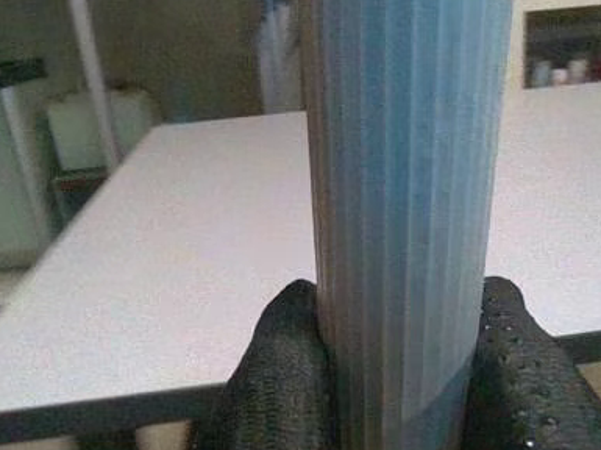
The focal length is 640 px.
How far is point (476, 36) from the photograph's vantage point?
60 mm

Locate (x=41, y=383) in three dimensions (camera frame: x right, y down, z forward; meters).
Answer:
(-0.120, 0.073, 0.291)

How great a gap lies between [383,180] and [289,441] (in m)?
0.028

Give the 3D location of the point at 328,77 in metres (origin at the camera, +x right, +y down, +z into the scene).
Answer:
(0.003, -0.015, 0.063)

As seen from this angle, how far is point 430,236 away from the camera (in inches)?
2.60

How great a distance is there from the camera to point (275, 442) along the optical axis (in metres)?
0.062

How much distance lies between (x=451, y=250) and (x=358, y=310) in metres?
0.013

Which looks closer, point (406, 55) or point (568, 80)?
point (406, 55)

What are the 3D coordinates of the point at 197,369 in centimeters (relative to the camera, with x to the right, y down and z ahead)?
(-4.8, 6.7, 28.8)

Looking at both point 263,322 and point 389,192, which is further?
point 263,322

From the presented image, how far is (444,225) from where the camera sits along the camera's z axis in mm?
66

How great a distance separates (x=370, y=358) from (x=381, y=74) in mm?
33

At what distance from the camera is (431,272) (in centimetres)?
6.8

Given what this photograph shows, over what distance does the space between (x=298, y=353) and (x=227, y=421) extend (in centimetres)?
1.2

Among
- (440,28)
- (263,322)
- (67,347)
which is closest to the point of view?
(440,28)

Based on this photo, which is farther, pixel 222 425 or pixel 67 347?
pixel 67 347

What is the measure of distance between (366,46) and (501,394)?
40 mm

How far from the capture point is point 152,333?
32.7 cm

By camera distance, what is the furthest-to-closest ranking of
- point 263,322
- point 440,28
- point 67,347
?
point 67,347 → point 263,322 → point 440,28

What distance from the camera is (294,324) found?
0.080m

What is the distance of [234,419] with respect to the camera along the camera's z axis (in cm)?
6.6

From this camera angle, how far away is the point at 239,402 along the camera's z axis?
69 mm
